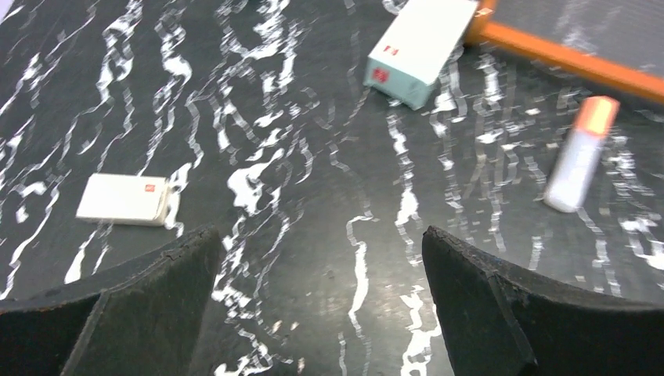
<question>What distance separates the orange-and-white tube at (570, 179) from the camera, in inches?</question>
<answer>10.5 in</answer>
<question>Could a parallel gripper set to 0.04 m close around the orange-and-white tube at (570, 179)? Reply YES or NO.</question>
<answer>YES</answer>
